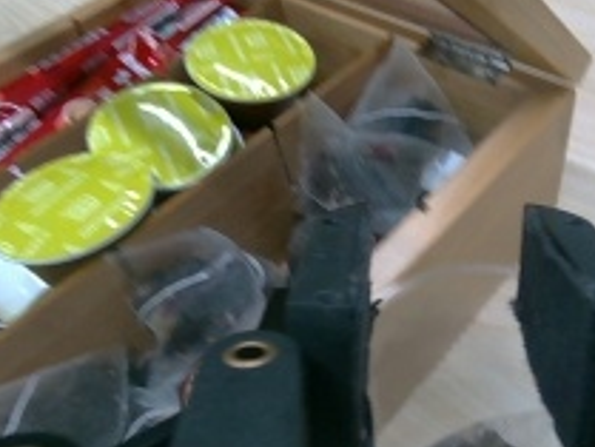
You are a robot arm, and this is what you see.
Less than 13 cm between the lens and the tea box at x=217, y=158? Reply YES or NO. NO
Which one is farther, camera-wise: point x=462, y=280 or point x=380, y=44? point x=380, y=44
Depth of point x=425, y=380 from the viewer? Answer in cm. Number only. 23.2
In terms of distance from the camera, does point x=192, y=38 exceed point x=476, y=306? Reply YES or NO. YES
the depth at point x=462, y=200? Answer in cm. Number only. 18.8
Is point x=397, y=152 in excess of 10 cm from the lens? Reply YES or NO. YES
